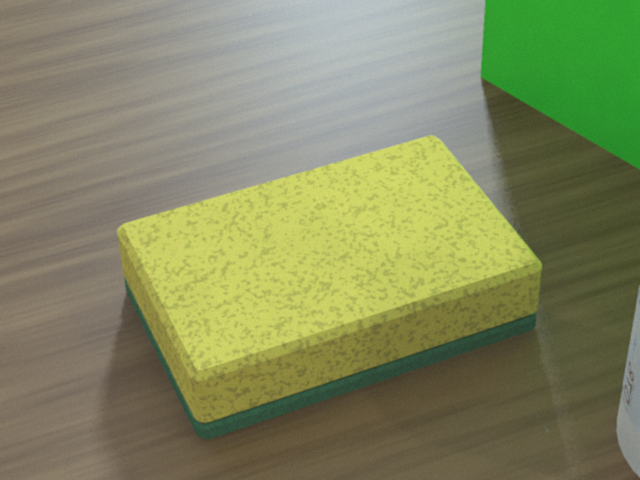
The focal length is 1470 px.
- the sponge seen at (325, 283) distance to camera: 0.414 meters.
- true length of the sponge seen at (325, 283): 0.110 meters.
